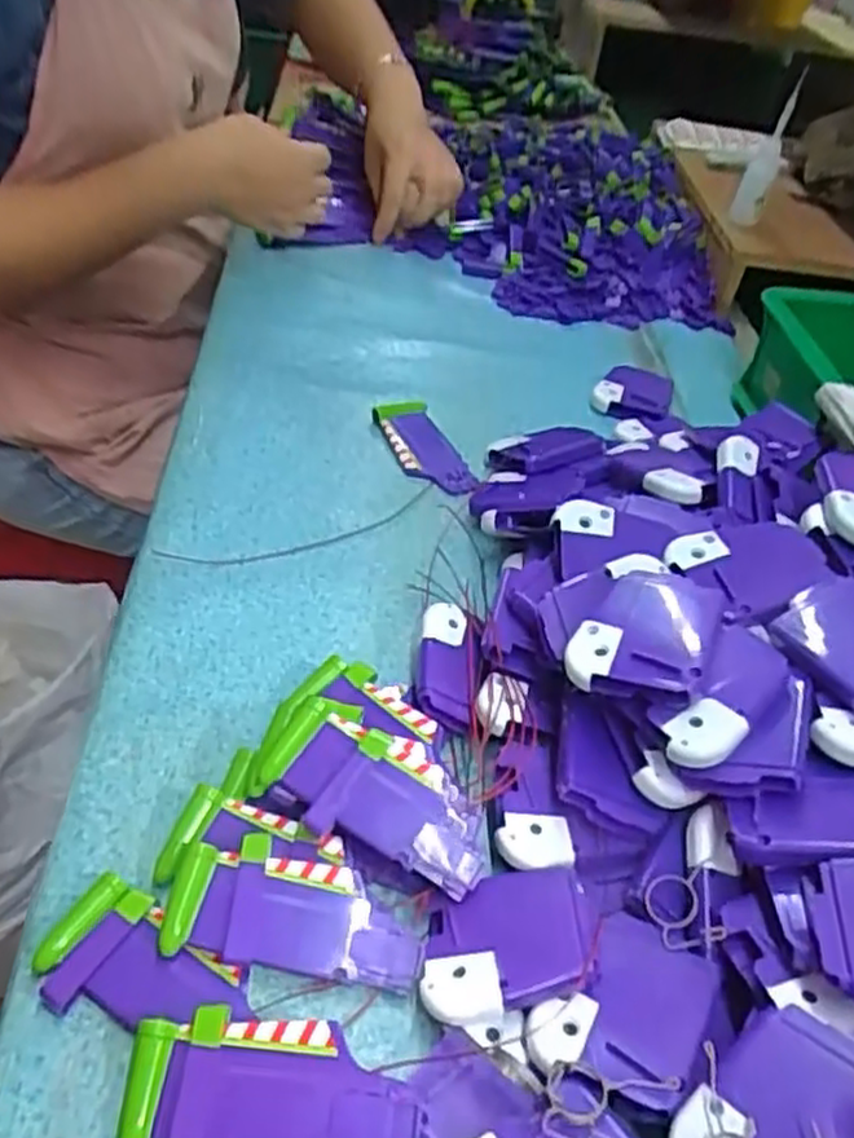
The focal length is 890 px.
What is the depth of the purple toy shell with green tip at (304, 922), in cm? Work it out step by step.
Edges: (165, 905), (420, 947)
Actual size ≈ 9.3 cm
Apparent size = √((420 - 165)² + (947 - 905)²) = 258 px
Depth = focal length × actual size / apparent size = 890 × 9.3 / 258 = 32.1 cm
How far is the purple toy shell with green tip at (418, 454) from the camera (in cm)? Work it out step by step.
Edges: (389, 403), (454, 495)
Actual size ≈ 7.1 cm
Apparent size = √((454 - 389)² + (495 - 403)²) = 113 px
Depth = focal length × actual size / apparent size = 890 × 7.1 / 113 = 55.9 cm
